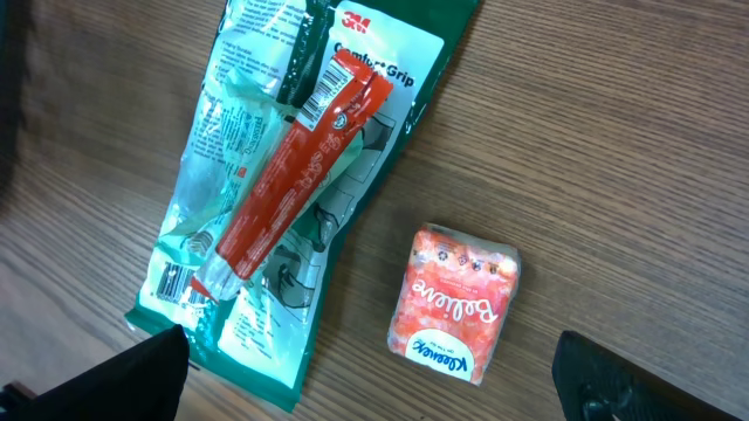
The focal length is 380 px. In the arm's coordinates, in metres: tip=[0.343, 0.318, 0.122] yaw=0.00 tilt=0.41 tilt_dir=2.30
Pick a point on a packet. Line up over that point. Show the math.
Packet: pixel (461, 276)
Going straight down, the gripper lands at: (428, 253)
Error right in the picture ≈ 0.017 m
Error up in the picture ≈ -0.011 m
Picture right, in the arm's axes = (cos(yaw), sin(yaw)) = (cos(0.00), sin(0.00)) = (1.000, 0.000)
Picture up, in the arm's axes = (-sin(yaw), cos(yaw)) = (0.000, 1.000)
Move = error right × picture right + error up × picture up = 0.017 × (1.000, 0.000) + (-0.011) × (0.000, 1.000) = (0.017, -0.011) m
New position = tip + move = (0.343, 0.318) + (0.017, -0.011) = (0.360, 0.307) m
Length of the move = √(0.017² + (-0.011)²) = 0.02025 m
Lined up already (within 0.02 m)? 0.02025 ≥ 0.02, so no
